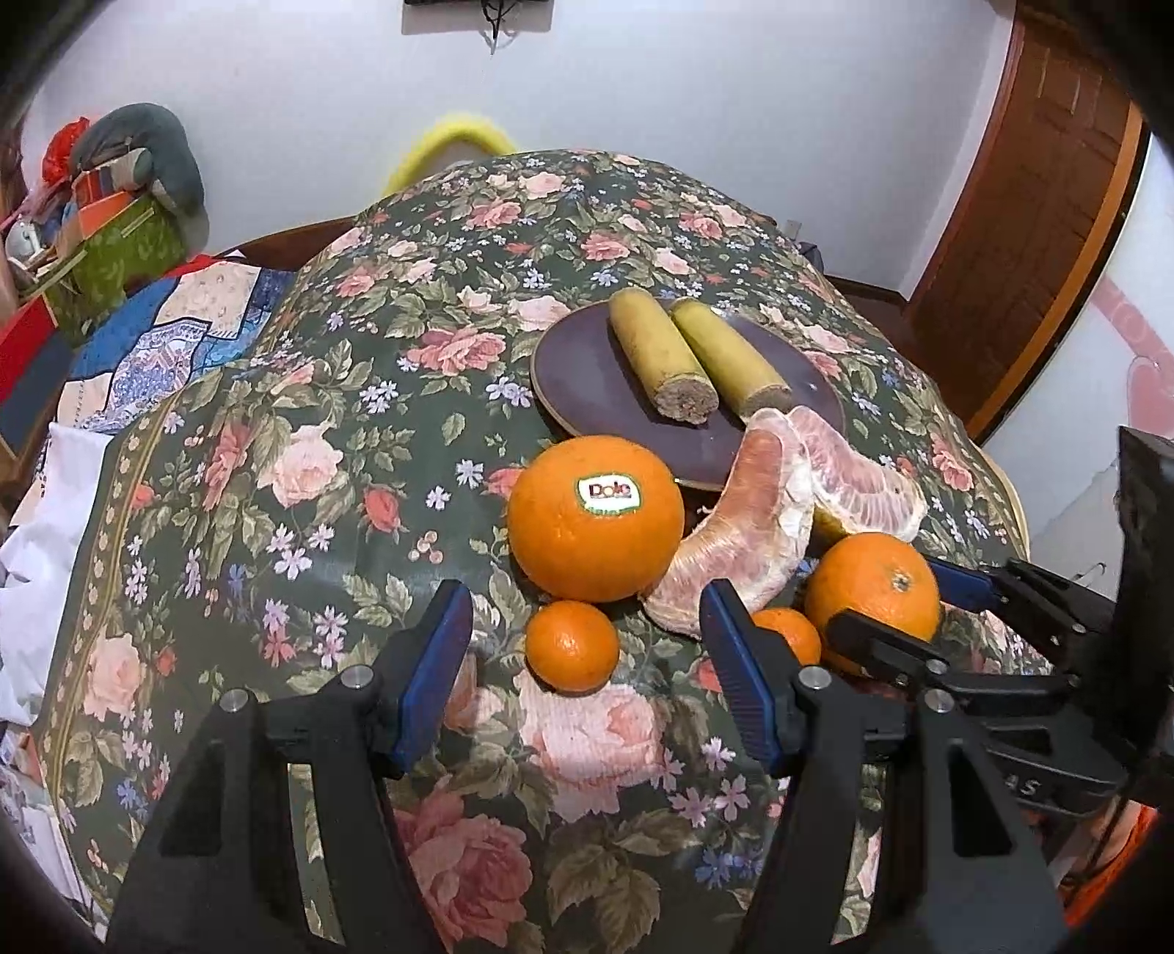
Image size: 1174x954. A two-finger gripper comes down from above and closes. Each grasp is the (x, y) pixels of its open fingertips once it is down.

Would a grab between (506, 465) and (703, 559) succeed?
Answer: Yes

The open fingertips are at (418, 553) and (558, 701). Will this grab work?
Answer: No

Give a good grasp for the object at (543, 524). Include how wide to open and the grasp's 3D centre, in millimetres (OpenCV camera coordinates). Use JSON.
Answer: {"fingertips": [[503, 484], [671, 594]], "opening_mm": 78, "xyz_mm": [-2, 24, 169]}

